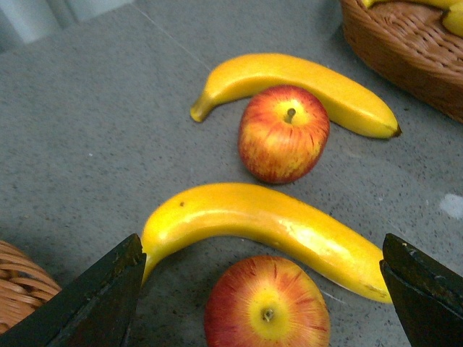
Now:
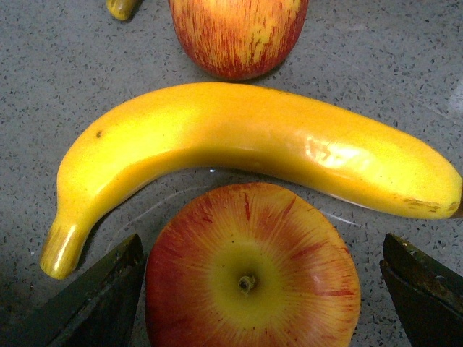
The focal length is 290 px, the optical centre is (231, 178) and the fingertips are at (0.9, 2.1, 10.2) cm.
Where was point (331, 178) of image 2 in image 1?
[322, 262]
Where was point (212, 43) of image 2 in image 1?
[263, 163]
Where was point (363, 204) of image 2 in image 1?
[340, 283]
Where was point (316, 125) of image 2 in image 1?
[317, 227]
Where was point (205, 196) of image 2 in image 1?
[249, 259]
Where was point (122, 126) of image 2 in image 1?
[197, 202]
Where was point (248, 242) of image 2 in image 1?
[273, 290]
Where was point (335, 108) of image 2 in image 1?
[330, 218]
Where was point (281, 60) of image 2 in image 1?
[301, 176]
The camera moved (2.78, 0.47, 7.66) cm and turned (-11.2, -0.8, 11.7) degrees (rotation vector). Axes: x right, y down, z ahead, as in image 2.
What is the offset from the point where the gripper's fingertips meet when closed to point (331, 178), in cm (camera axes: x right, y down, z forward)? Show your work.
Same point in image 1: (322, 262)
Lens distortion: small
With the camera's turn undone = (322, 262) rotated by (11.2, 0.8, -11.7) degrees = (333, 184)
Shift in y = 184 - 178 = 6 px, too small to triangulate
Depth ≈ 12.5 cm
Right of the camera = (x - centre x) × depth / focal length = (331 - 231) × 12.5 / 290 = 4.3 cm
Down from the camera = (y - centre y) × depth / focal length = (178 - 178) × 12.5 / 290 = 0.0 cm
Offset = (right, down, depth) - fingertips = (4.3, 0.0, 12.5) - (0.9, 2.1, 10.2) = (3.4, -2.1, 2.3) cm
Between the fingers? no
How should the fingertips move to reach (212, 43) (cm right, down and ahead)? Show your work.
Same point in image 1: (263, 163)
Lens distortion: small
With the camera's turn undone = (263, 163) rotated by (11.2, 0.8, -11.7) degrees = (258, 98)
Shift in y = 98 - 43 = 55 px
Pixels from centre = 98 - 178 = -80 px
Depth = (focal length × move down - pixels from centre × move ahead) / shift = (290 × 0.47 - (-80) × 7.66) / 55 = (136.3 - (-612.8)) / 55 = 749.1 / 55 = 13.6 cm
Right of the camera = (x - centre x) × depth / focal length = (212 - 231) × 13.6 / 290 = -0.9 cm
Down from the camera = (y - centre y) × depth / focal length = (43 - 178) × 13.6 / 290 = -6.3 cm
Offset = (right, down, depth) - fingertips = (-0.9, -6.3, 13.6) - (0.9, 2.1, 10.2) = (-1.8, -8.4, 3.4) cm
Between the fingers? no
